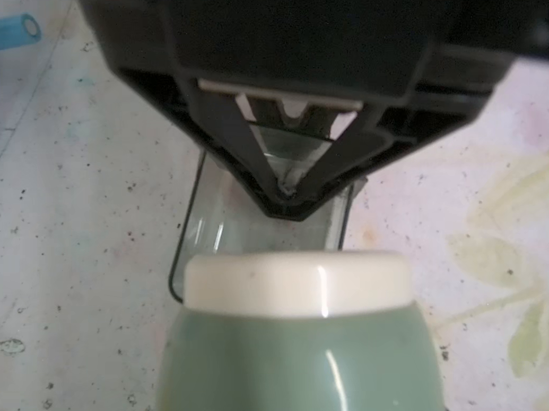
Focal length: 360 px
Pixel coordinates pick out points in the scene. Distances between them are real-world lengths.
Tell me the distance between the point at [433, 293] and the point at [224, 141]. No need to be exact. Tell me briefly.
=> Somewhere around 96 mm.
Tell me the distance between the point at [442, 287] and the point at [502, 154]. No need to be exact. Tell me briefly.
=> Somewhere around 54 mm.
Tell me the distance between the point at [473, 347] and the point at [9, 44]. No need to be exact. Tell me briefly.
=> Somewhere around 214 mm.
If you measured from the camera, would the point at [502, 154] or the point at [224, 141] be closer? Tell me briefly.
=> the point at [224, 141]
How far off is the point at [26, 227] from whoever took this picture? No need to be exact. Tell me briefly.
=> Close to 161 mm.
